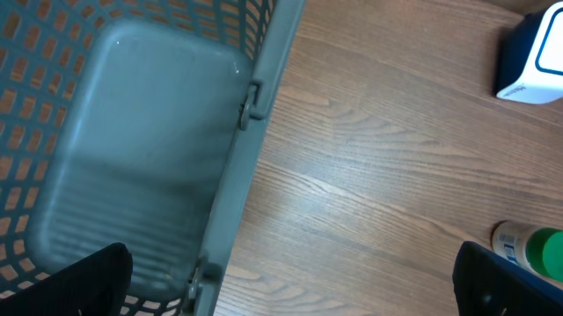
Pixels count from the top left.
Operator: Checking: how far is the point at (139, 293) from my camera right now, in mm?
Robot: 386 mm
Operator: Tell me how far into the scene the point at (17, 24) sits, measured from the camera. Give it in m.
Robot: 0.288 m
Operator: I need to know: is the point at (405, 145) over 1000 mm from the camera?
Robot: nope
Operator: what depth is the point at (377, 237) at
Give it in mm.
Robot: 434 mm
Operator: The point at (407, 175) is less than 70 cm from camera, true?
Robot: yep
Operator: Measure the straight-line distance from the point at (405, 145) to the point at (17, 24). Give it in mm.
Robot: 501 mm
